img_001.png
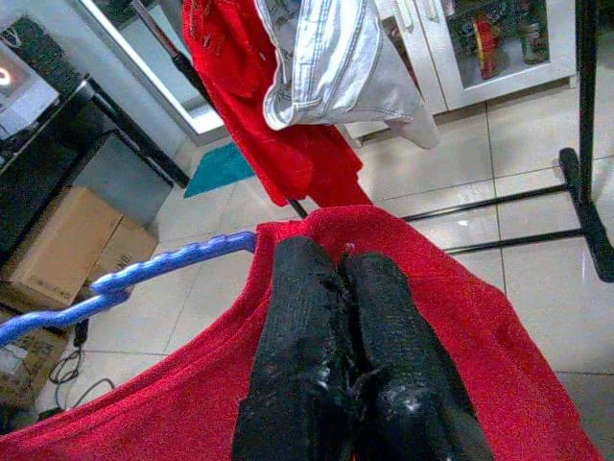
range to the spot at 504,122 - 1076 mm
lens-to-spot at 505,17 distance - 993 mm
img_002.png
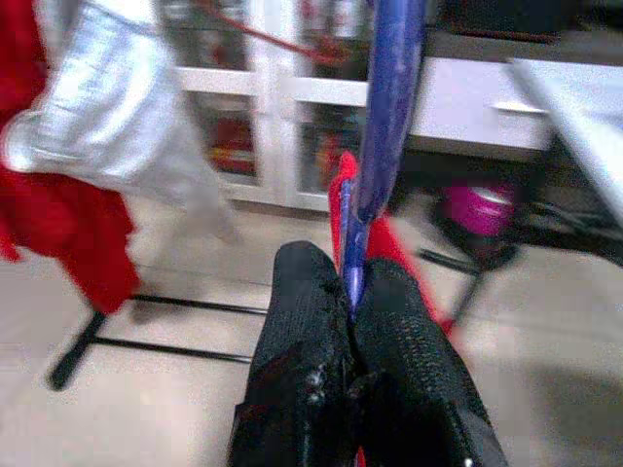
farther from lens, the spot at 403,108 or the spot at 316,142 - The spot at 316,142
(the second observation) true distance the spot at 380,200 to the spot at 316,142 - 1004 mm
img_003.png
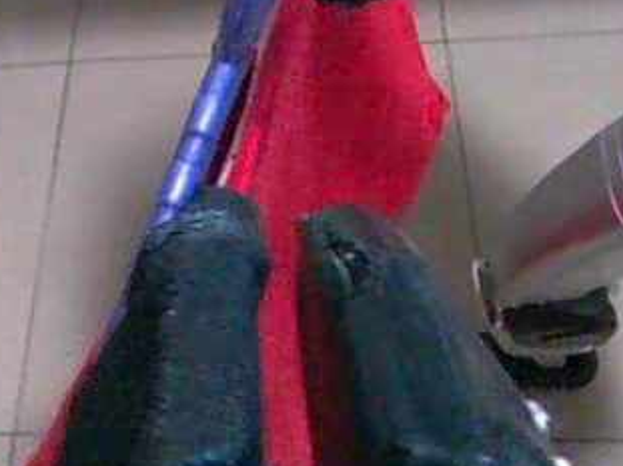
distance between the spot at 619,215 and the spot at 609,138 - 47 mm
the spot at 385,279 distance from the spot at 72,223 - 966 mm
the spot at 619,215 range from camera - 509 mm
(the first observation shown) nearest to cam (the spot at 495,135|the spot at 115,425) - The spot at 115,425
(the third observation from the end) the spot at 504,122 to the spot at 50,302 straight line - 1553 mm
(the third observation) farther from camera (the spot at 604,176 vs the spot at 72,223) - The spot at 72,223
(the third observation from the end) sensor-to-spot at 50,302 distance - 1334 mm
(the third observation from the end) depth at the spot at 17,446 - 157 mm
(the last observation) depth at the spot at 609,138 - 516 mm
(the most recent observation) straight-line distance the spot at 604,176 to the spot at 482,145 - 514 mm
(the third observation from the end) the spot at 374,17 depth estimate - 523 mm
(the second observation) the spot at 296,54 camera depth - 860 mm
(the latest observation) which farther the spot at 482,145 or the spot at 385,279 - The spot at 482,145
